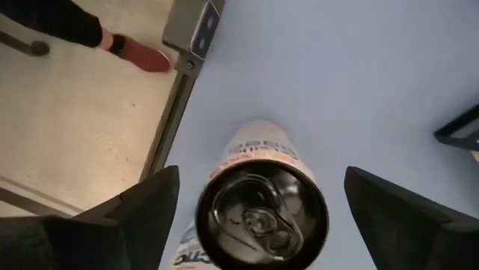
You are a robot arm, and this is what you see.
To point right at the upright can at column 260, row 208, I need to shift 0.3 centimeters to the left and 0.6 centimeters down.
